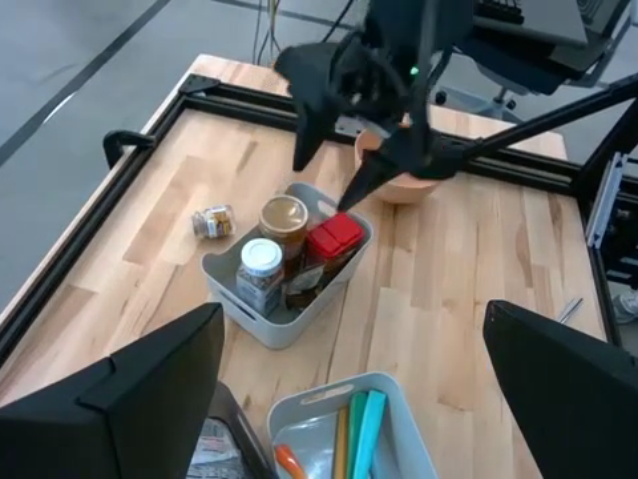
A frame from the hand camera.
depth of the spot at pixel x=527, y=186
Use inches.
30.2 inches
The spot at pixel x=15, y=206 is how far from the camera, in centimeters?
164.7 centimeters
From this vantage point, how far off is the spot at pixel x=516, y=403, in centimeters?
9.4 centimeters
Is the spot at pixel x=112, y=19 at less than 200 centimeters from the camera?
nope
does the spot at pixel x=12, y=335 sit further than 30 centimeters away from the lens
yep
